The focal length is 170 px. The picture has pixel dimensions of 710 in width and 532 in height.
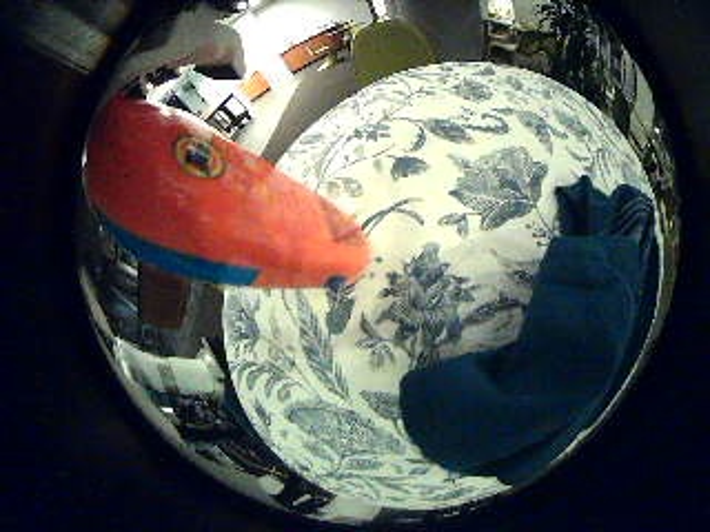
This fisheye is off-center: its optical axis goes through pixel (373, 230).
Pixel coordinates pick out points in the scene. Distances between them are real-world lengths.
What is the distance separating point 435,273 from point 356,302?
0.07 m

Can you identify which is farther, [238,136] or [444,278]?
[238,136]

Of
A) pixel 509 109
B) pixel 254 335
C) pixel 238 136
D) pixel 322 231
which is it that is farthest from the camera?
pixel 238 136

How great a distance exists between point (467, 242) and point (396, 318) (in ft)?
0.27

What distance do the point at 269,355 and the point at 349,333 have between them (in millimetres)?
109

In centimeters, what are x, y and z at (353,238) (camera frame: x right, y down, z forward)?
(-1.9, 1.3, 12.8)

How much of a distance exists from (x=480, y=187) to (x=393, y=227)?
91 millimetres

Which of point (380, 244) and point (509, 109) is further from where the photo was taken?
point (509, 109)

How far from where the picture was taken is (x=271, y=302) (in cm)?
15.2

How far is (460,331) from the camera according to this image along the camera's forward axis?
0.337 ft

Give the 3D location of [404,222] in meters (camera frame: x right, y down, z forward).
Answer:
(0.024, 0.001, 0.147)

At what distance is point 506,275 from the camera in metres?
0.11

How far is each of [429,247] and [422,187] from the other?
5.8 cm

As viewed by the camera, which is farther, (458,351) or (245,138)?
(245,138)

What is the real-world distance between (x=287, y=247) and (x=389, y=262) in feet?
0.29

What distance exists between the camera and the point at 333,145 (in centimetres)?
21.5

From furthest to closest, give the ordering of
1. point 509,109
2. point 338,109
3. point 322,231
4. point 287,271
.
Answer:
1. point 338,109
2. point 509,109
3. point 322,231
4. point 287,271

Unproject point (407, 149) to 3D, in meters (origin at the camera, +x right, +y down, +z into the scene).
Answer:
(0.032, -0.081, 0.176)

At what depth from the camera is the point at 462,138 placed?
16.6 cm

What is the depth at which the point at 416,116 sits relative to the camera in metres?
0.20

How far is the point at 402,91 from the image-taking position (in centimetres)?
22.9

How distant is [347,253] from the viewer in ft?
0.37

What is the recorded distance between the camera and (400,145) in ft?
0.59
